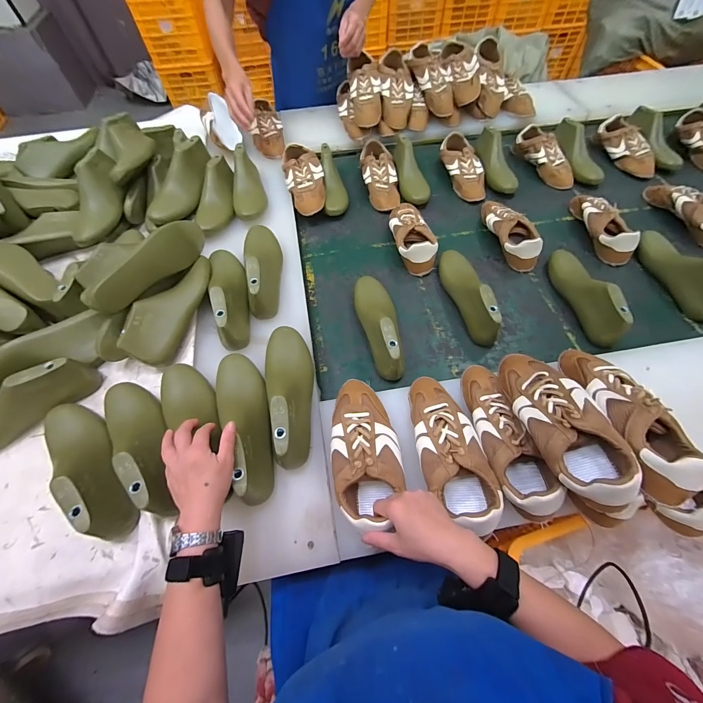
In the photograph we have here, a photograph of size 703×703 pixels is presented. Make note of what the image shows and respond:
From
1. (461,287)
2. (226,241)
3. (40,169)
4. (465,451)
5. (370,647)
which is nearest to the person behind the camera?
(370,647)

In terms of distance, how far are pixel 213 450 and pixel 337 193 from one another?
0.751m

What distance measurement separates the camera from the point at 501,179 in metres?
0.907

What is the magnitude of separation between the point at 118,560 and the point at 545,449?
0.622m

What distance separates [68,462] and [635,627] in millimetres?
1153

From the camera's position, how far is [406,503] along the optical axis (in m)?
0.394

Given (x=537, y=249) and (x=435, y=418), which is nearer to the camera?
(x=435, y=418)

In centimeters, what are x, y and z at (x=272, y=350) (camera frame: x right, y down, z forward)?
(-14.3, -0.1, 57.6)

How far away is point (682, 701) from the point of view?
239 millimetres

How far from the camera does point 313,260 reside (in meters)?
0.807

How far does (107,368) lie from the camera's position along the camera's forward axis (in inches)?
24.40

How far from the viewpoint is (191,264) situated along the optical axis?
659 mm

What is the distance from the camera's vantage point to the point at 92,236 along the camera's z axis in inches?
28.54

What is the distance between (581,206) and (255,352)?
898mm

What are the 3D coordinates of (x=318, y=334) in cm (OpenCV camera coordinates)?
(-7.3, -3.6, 69.9)

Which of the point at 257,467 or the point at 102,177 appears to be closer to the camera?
the point at 257,467

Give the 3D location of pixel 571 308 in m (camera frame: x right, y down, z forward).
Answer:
(0.487, -0.095, 0.703)

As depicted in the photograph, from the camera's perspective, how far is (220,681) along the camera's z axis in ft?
1.029

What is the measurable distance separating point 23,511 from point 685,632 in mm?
1201

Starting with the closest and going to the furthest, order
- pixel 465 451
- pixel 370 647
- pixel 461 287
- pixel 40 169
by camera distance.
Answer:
pixel 370 647
pixel 465 451
pixel 461 287
pixel 40 169

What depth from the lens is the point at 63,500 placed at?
42.0 centimetres

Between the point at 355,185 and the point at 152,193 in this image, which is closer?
the point at 152,193

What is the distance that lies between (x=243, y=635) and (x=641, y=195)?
1708mm
